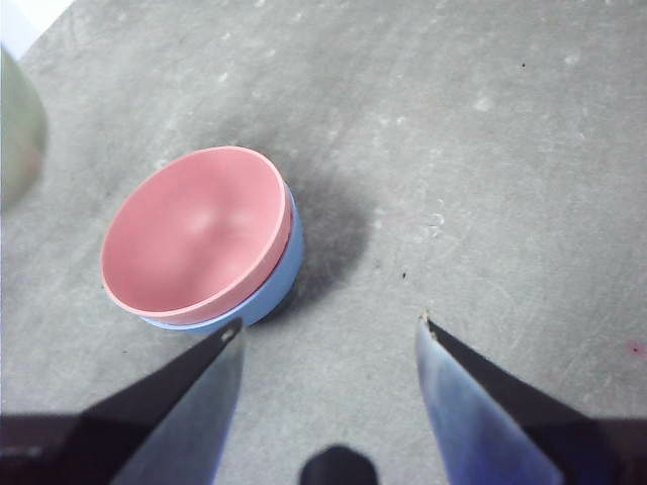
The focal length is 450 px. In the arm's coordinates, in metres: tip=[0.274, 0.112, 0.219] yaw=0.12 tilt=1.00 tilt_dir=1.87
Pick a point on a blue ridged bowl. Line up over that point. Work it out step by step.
Blue ridged bowl: at (278, 278)
Going straight down, the gripper lands at: (410, 455)
Error right in the picture ≈ -0.072 m
Error up in the picture ≈ 0.101 m
Picture right, in the arm's axes = (cos(yaw), sin(yaw)) = (cos(0.12), sin(0.12)) = (0.993, 0.120)
Picture up, in the arm's axes = (-sin(yaw), cos(yaw)) = (-0.120, 0.993)
Move = error right × picture right + error up × picture up = -0.072 × (0.993, 0.120) + 0.101 × (-0.120, 0.993) = (-0.084, 0.092) m
Goal = tip + move = (0.274, 0.112) + (-0.084, 0.092) = (0.190, 0.204) m
Distance to move = √((-0.084)² + 0.092²) = 0.125 m
Lined up to begin with (within 0.02 m)? 0.125 ≥ 0.02, so no
